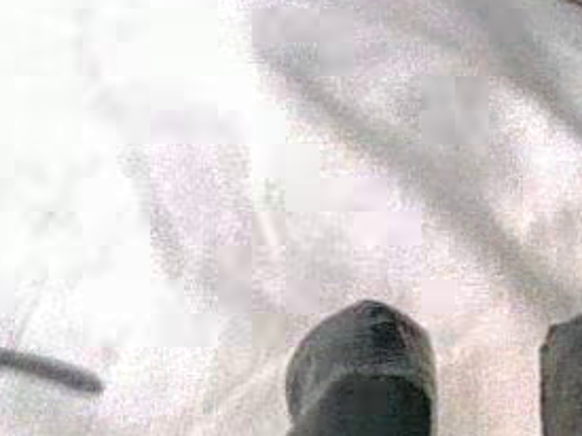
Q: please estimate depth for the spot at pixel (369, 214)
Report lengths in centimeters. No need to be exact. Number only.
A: 18
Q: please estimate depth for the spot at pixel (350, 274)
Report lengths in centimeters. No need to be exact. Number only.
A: 17
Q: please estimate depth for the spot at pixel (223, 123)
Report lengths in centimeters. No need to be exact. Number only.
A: 20
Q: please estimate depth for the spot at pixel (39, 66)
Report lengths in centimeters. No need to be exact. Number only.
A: 23
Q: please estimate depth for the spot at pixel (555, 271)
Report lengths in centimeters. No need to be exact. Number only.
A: 17
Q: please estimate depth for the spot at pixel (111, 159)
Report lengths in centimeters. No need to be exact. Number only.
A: 20
